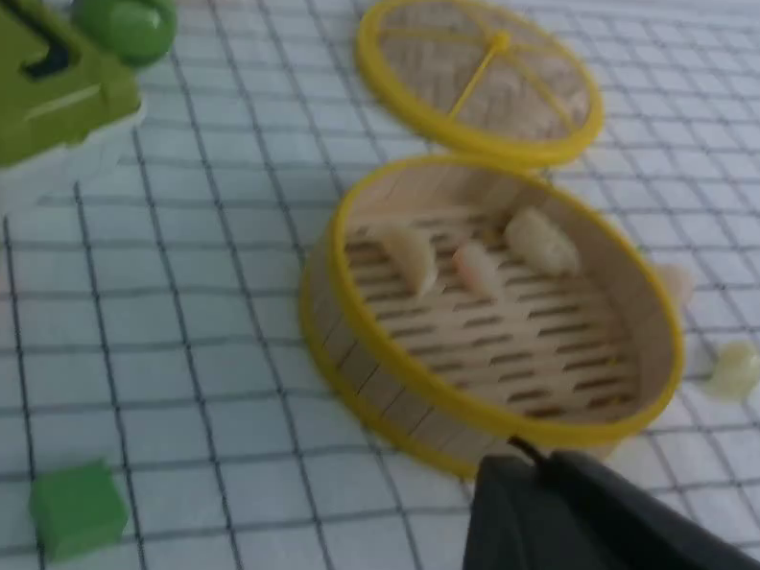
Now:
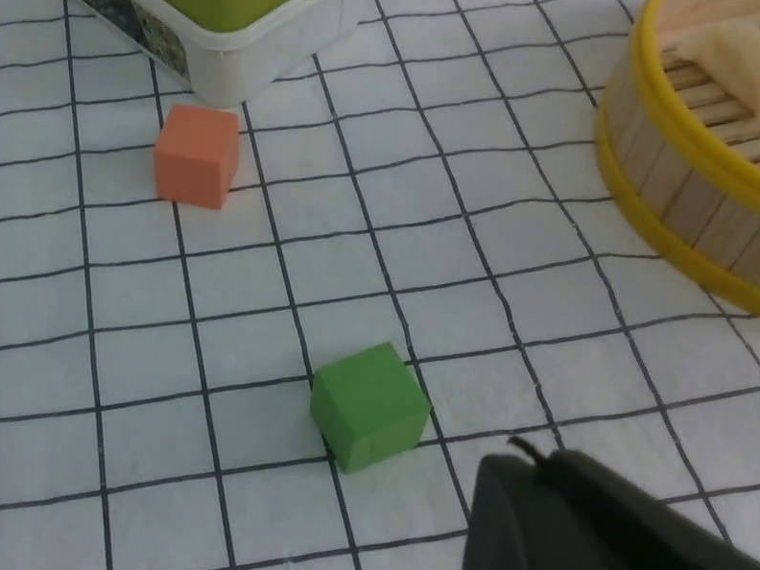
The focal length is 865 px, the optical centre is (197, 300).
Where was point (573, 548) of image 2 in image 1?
on the gripper
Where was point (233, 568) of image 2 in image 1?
out of view
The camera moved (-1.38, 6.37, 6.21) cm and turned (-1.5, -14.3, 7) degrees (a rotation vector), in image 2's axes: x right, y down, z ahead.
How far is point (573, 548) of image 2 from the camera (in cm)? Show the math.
Match in image 1: it moves with the camera, so can't triangulate
Depth by eye ≈ 9.3 cm
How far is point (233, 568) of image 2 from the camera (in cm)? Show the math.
Match in image 1: out of view, so can't triangulate
Depth by eye ≈ 33.8 cm
